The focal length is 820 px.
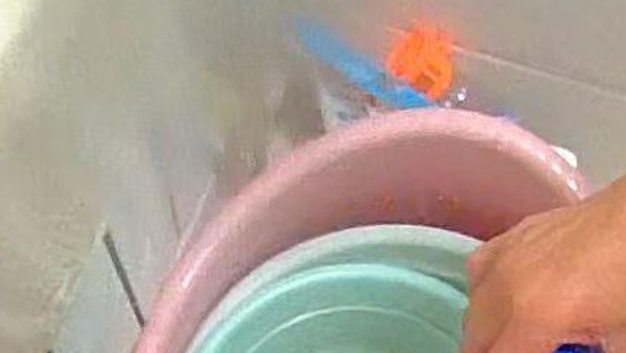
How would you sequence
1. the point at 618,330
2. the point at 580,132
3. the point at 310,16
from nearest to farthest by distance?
the point at 618,330 → the point at 310,16 → the point at 580,132

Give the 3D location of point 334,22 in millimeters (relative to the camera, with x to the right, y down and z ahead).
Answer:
(29, -204, 1095)

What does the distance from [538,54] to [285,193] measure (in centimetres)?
48.4

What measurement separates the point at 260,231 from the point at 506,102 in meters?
0.473

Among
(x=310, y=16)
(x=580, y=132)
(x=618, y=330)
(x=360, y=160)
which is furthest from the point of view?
(x=580, y=132)

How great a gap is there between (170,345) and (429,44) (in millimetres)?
554

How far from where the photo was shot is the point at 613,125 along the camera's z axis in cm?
119.6

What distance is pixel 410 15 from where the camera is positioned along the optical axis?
3.665 ft

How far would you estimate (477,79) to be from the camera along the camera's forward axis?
117.4cm

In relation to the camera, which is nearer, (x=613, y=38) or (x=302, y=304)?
(x=302, y=304)

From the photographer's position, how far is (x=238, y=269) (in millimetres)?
891

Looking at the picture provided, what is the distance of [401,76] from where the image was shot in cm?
114.8

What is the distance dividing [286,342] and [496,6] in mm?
527

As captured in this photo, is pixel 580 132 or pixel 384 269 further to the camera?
pixel 580 132

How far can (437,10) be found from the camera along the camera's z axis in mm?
1117

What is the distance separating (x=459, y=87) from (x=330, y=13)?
0.728ft

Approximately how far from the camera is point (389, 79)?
1.145 meters

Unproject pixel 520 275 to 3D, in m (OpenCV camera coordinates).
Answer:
(0.094, 0.045, 0.375)

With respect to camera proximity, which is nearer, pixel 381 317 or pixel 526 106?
pixel 381 317

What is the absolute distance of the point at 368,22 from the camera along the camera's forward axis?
3.647 feet

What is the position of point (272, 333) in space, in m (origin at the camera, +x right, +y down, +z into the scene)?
(-0.045, 0.174, 0.907)

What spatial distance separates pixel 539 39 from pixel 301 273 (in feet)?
1.640

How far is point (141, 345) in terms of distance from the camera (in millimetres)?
834
